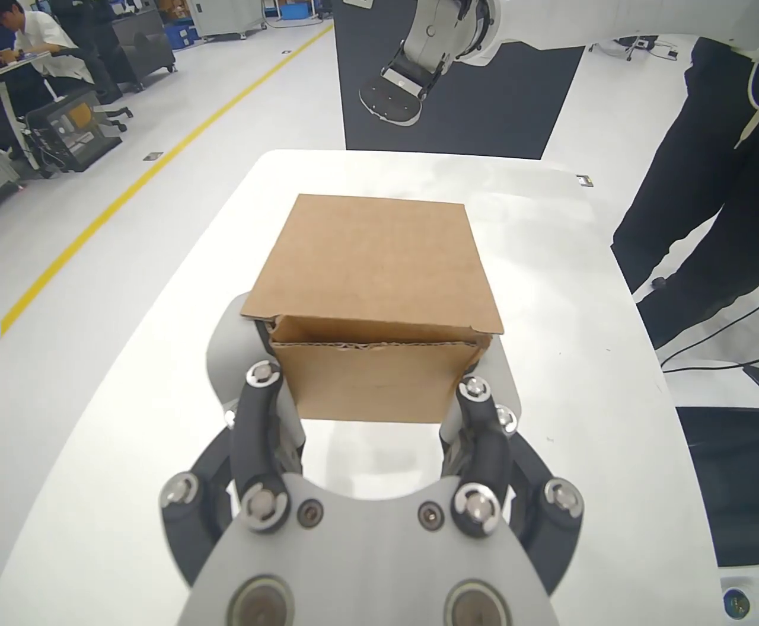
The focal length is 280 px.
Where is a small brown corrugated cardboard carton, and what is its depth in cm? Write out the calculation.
Position in the image: (372, 296)
Endpoints: (244, 304), (498, 315)
Size in pixels = √((498 − 244)² + (315 − 304)²) = 254 px
Real size ≈ 8.4 cm
Distance from the camera = focal length × real size ÷ size in pixels = 280 × 8.4 ÷ 254 = 9.3 cm
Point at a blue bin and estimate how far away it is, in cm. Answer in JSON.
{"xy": [291, 12], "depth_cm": 479.2}
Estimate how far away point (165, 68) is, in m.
3.408
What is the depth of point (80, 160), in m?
1.905
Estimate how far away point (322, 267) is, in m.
0.105
